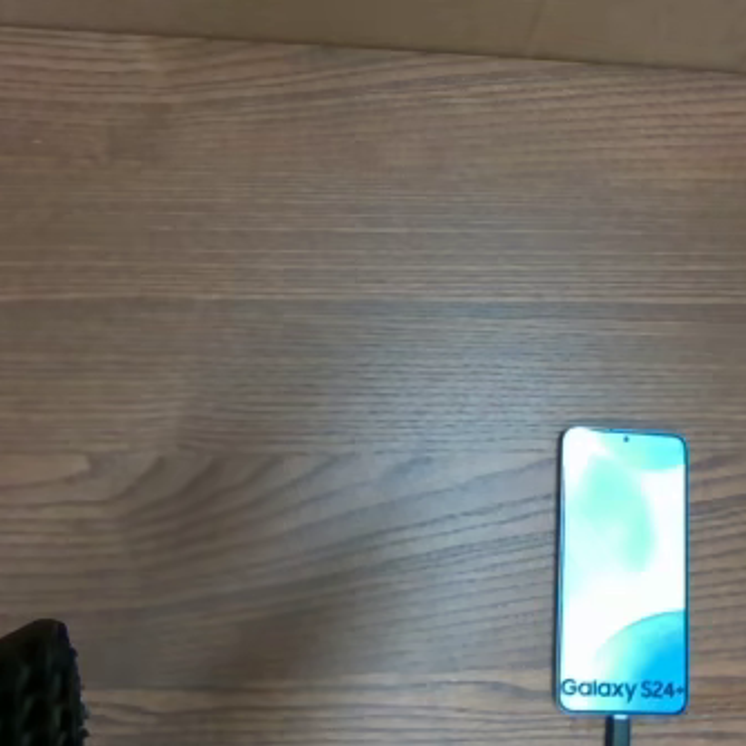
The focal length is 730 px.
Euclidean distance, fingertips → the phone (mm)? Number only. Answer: 340
